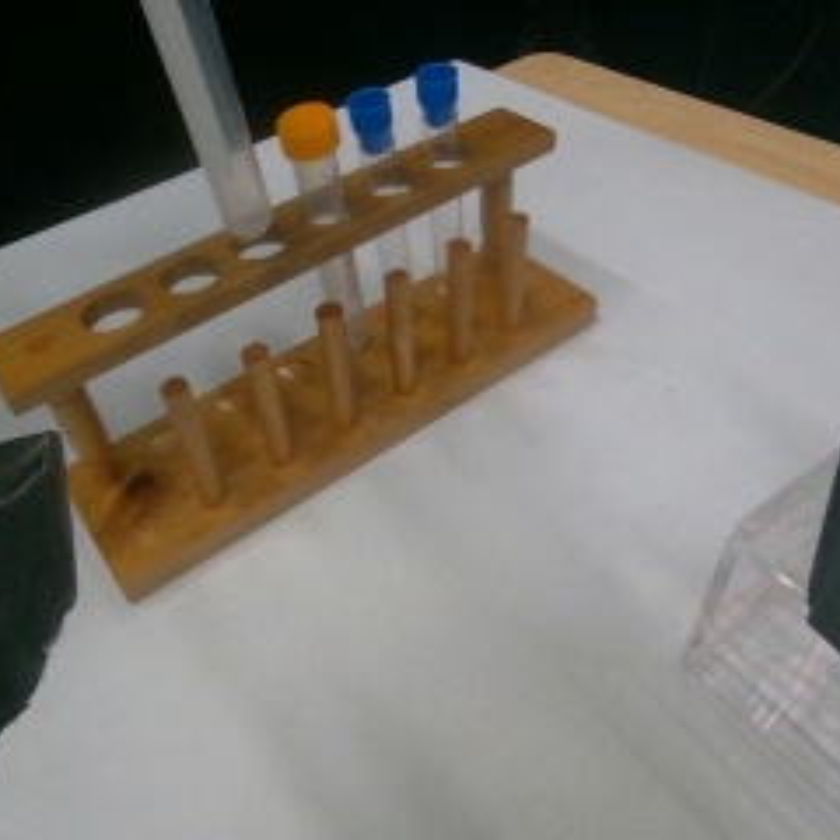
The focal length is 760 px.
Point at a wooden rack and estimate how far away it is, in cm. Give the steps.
Location: (180, 484)
Edge pixels: (78, 460), (508, 202)
Size in the image = √((508 − 78)² + (460 − 202)²) = 501 px
Real size ≈ 21.4 cm
Distance from the camera = focal length × real size ÷ size in the image = 760 × 21.4 ÷ 501 = 32.5 cm
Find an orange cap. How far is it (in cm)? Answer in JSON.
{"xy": [309, 124], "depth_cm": 25.5}
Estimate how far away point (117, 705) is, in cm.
25.2
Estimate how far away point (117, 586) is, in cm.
28.5
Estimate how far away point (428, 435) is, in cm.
32.2
